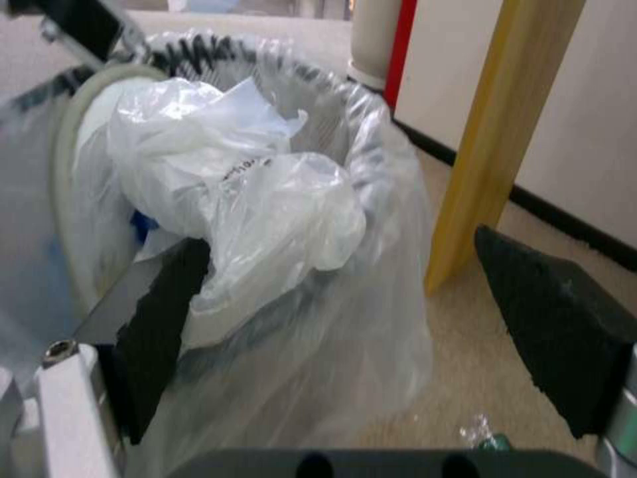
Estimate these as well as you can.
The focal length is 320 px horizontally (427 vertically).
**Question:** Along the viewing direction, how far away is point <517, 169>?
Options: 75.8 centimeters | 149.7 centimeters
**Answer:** 75.8 centimeters

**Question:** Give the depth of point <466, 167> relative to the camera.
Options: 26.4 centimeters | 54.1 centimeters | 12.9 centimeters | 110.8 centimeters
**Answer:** 54.1 centimeters

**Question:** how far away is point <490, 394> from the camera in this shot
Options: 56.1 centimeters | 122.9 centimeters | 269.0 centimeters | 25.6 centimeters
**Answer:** 56.1 centimeters

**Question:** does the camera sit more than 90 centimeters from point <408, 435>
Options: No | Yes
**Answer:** No

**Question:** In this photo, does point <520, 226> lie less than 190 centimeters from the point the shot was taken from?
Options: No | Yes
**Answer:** Yes

